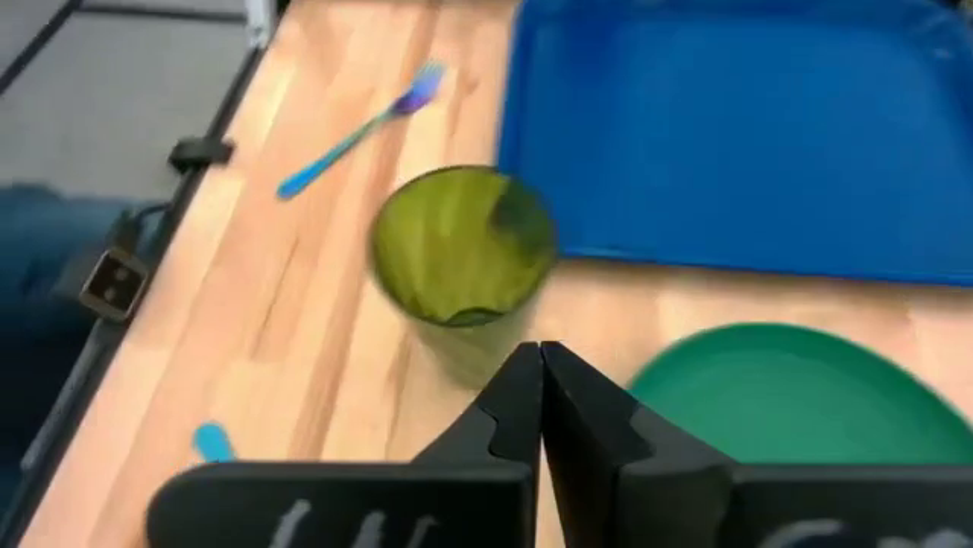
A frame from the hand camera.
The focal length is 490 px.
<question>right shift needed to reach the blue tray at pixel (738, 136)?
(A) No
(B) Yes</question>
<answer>B</answer>
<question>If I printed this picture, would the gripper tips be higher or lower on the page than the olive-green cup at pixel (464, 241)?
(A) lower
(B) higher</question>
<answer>A</answer>
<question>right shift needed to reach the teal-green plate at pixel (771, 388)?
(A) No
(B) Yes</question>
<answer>B</answer>
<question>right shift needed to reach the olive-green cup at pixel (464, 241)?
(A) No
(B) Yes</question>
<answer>A</answer>
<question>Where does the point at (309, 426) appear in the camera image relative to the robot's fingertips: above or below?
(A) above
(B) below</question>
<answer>B</answer>
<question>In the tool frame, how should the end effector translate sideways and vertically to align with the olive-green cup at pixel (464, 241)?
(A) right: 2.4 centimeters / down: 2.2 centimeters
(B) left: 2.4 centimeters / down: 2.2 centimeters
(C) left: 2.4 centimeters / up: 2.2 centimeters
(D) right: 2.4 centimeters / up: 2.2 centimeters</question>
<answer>B</answer>
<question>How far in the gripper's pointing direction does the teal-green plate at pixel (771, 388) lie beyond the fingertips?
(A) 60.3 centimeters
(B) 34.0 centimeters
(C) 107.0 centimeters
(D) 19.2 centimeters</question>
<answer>D</answer>
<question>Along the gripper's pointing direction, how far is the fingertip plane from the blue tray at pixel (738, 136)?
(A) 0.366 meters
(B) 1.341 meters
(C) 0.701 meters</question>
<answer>A</answer>
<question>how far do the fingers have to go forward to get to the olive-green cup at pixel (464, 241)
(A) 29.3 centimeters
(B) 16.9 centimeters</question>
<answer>B</answer>
